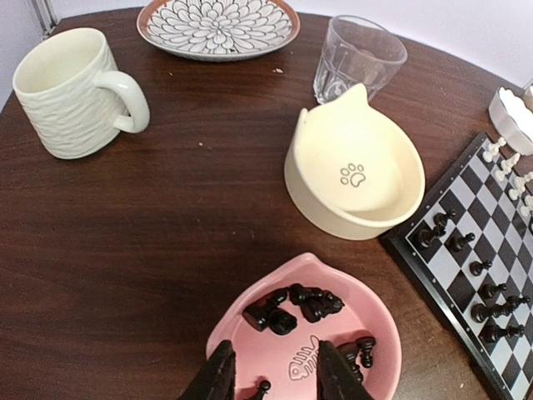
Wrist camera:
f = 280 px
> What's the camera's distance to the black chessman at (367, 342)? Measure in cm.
18.0 cm.
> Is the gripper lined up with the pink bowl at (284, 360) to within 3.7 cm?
No.
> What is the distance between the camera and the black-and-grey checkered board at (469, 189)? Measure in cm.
27.1 cm.
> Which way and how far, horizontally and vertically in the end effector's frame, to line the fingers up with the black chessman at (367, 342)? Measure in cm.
Right 6.6 cm / down 7.6 cm.
